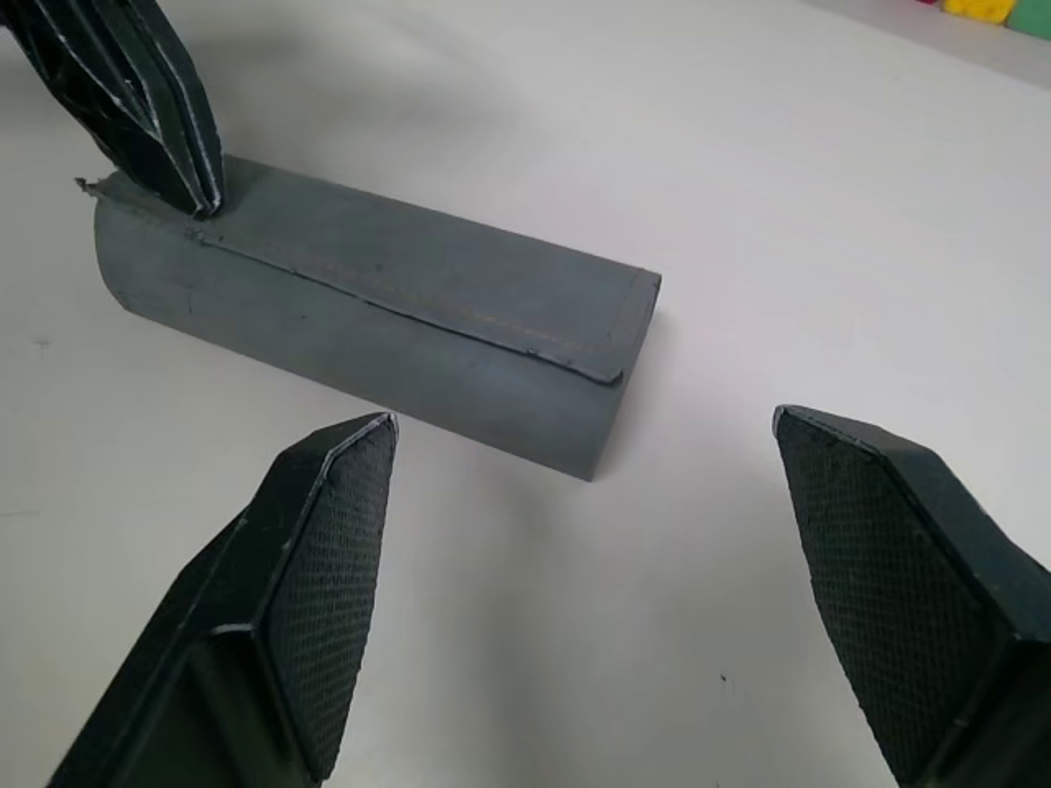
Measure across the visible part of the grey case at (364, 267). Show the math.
True span ~ 5.7 cm
Opposite edges: (325, 383), (387, 200)
Span in pixels = sqrt((387 - 325)**2 + (383 - 200)**2) = 193 px
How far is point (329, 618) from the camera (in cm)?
7.1
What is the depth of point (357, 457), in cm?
8.3
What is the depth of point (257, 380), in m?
0.188
